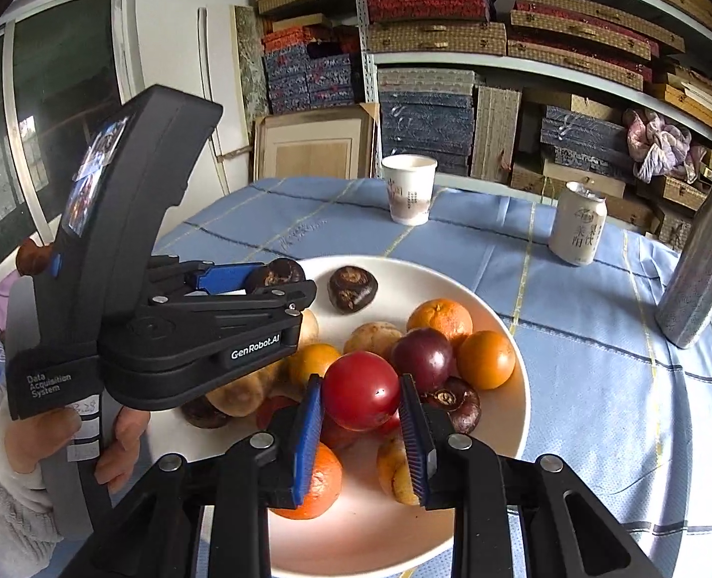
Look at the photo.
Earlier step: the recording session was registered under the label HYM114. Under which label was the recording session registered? The recording session was registered under the label HYM114.
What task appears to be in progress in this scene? Grasping produce with grippers.
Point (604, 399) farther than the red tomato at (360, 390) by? 66 mm
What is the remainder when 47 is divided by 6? The remainder is 5.
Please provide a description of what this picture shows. Two black grippers, one of them held by a person, reach over a white dish of assorted round produce on a table with a blue covering, with a paper cup, a can and shelves of boxes behind it.
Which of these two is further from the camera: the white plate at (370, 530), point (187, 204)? Point (187, 204)
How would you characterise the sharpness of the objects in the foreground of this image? Reasonably sharp and clear.
